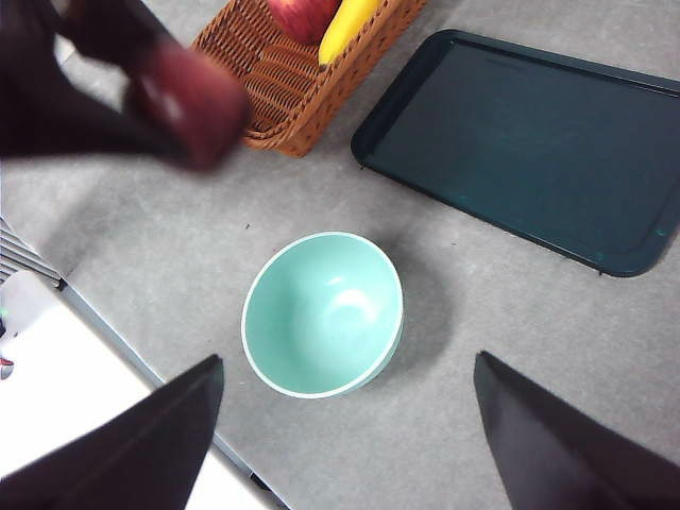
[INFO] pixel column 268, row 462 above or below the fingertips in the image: below
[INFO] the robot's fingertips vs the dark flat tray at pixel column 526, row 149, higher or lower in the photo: lower
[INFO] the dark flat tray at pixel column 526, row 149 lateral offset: right by 14.3 cm
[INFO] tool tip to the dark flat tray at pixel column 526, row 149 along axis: 28.6 cm
